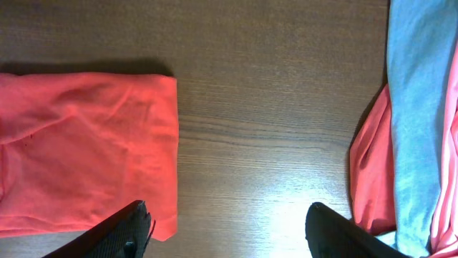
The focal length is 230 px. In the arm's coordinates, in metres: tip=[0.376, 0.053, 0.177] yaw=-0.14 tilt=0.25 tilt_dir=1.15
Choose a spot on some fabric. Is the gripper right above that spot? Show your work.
Fabric: at (89, 122)
Where the gripper would land: (216, 128)
Offset right in the picture ≈ -0.136 m
Offset up in the picture ≈ 0.012 m
Picture right, in the arm's axes = (cos(yaw), sin(yaw)) = (cos(-0.14), sin(-0.14)) = (0.990, -0.140)
Picture up, in the arm's axes = (-sin(yaw), cos(yaw)) = (0.140, 0.990)
Move = offset right * picture right + offset up * picture up = -0.136 * (0.990, -0.140) + 0.012 * (0.140, 0.990) = (-0.133, 0.031) m
Goal = tip + move = (0.376, 0.053) + (-0.133, 0.031) = (0.243, 0.084) m
Length of the move = sqrt((-0.133)^2 + 0.031^2) = 0.137 m
Lined up (within 0.02 m)? 0.137 >= 0.02, so no
